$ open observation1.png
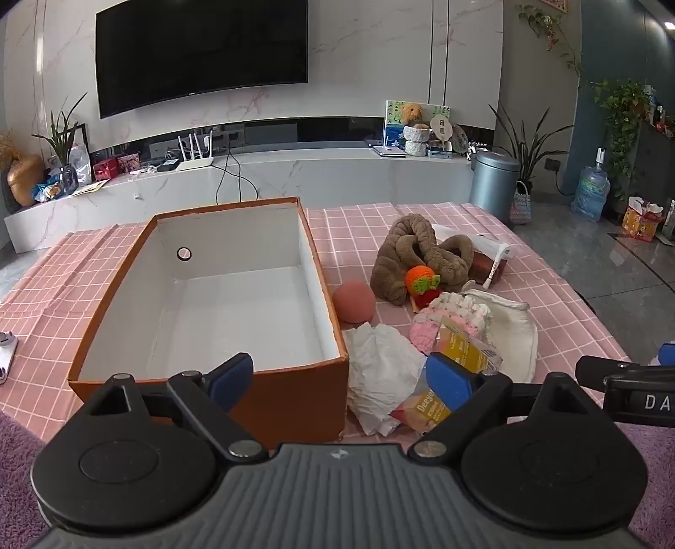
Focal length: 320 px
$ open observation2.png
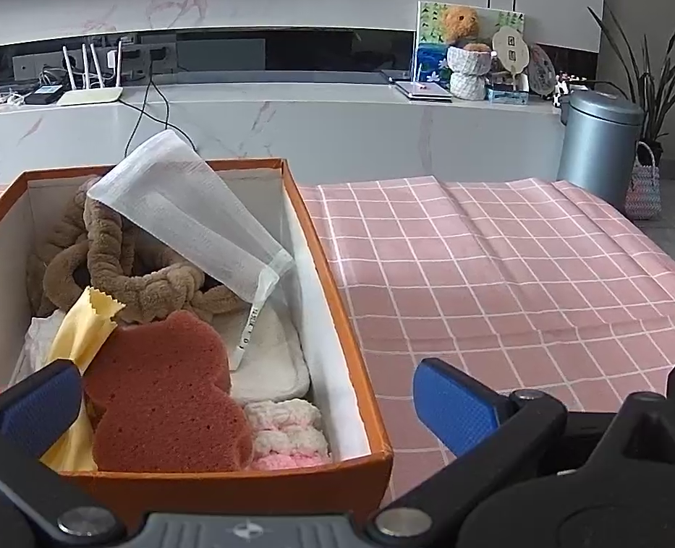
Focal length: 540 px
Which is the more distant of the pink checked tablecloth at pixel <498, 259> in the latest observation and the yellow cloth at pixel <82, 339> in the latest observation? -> the pink checked tablecloth
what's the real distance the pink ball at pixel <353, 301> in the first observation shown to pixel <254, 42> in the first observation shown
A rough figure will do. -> around 1491 mm
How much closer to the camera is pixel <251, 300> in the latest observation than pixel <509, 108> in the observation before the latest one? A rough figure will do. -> 1211 mm
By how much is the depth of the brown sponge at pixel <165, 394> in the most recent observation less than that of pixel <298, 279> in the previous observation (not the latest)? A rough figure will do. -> 209 mm
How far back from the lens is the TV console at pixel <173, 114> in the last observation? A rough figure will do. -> around 1440 mm
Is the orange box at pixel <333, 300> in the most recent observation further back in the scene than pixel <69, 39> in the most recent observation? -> nope
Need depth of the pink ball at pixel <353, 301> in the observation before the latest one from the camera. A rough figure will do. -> around 385 mm
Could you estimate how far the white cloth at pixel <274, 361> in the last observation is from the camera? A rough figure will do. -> around 360 mm
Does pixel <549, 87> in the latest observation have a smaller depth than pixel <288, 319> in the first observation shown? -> nope
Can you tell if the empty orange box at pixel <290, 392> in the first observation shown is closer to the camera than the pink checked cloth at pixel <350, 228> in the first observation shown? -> yep
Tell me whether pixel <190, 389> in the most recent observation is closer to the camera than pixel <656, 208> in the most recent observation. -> yep
